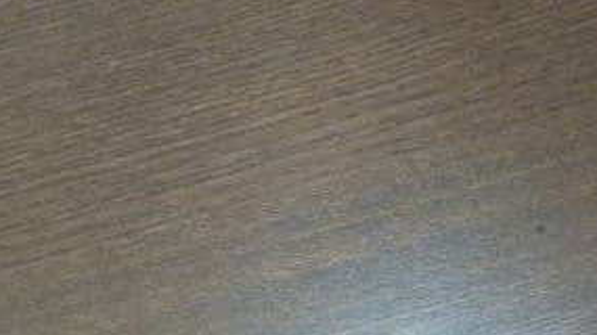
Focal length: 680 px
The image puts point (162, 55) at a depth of 28.0 centimeters.
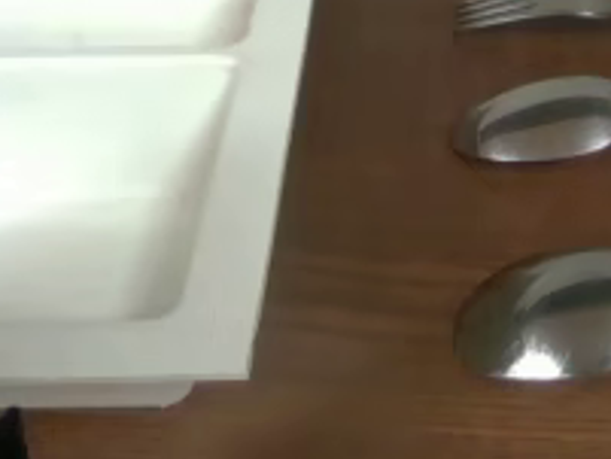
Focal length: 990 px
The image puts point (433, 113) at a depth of 34.6 centimeters.
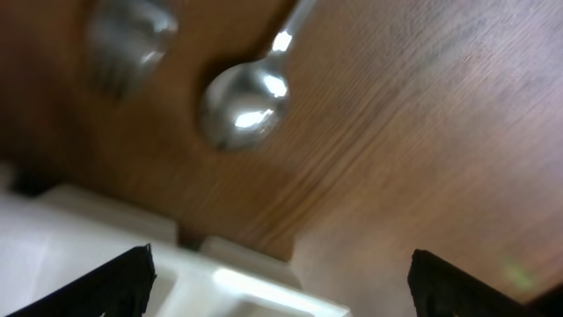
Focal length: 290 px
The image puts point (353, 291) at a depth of 26.0 centimeters.
